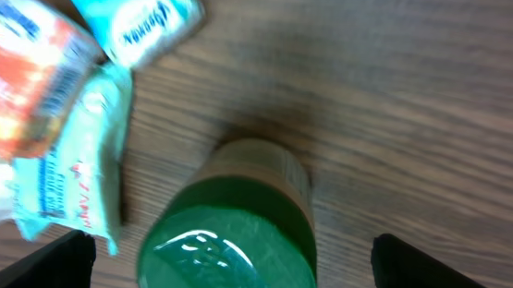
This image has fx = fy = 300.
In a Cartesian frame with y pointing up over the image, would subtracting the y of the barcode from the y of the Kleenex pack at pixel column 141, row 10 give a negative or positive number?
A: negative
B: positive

B: positive

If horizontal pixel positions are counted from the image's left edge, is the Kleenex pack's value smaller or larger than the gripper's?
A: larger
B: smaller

B: smaller

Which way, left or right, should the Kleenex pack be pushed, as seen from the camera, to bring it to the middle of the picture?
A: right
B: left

A: right

